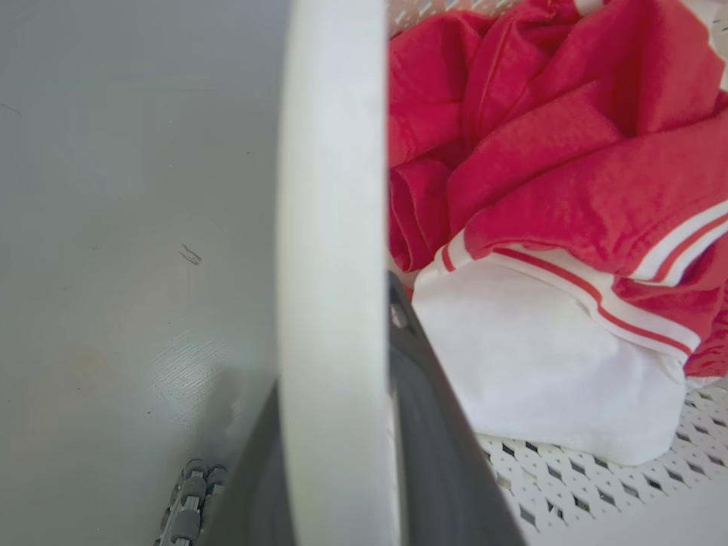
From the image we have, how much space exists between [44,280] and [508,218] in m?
0.395

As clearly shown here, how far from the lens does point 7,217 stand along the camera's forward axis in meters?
0.299

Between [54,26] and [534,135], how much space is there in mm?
395

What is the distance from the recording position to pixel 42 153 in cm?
29.9

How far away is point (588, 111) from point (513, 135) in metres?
0.028

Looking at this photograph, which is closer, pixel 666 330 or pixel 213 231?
pixel 666 330

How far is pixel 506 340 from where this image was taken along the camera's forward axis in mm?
165

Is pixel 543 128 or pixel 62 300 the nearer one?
pixel 543 128

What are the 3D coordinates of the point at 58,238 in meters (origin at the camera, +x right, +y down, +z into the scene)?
(-0.279, -0.031, 0.316)

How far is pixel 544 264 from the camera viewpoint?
0.513ft

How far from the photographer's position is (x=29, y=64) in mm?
284

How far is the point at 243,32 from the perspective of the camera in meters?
0.309

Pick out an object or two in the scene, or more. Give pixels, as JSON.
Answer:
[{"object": "white side handle", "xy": [331, 114]}]

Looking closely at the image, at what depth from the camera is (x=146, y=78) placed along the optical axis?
1.033 feet

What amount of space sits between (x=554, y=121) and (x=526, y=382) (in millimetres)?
110

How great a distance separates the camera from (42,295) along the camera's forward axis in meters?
0.325

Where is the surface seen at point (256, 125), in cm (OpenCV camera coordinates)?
(-9.9, -13.6, 33.0)
